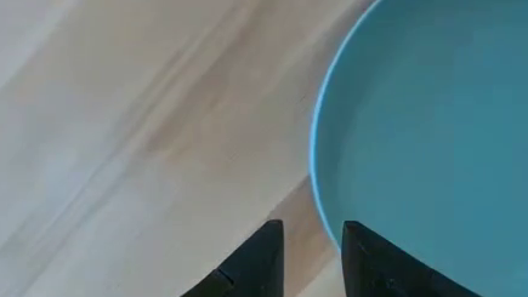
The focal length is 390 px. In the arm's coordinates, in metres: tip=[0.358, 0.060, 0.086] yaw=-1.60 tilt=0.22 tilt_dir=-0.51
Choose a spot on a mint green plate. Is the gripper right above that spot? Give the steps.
Mint green plate: at (490, 131)
Where the gripper would land: (283, 180)
Error right in the image ≈ 0.111 m
Error up in the image ≈ 0.024 m
Image right, in the arm's axes = (cos(yaw), sin(yaw)) = (cos(-1.60), sin(-1.60)) = (-0.029, -1.000)
Image up, in the arm's axes = (-sin(yaw), cos(yaw)) = (1.000, -0.029)
Move = error right × image right + error up × image up = 0.111 × (-0.029, -1.000) + 0.024 × (1.000, -0.029) = (0.021, -0.112) m
Goal = tip + move = (0.358, 0.060) + (0.021, -0.112) = (0.379, -0.052) m
Distance to move = √(0.021² + (-0.112)²) = 0.114 m
Lined up (within 0.02 m)? 0.114 ≥ 0.02, so no
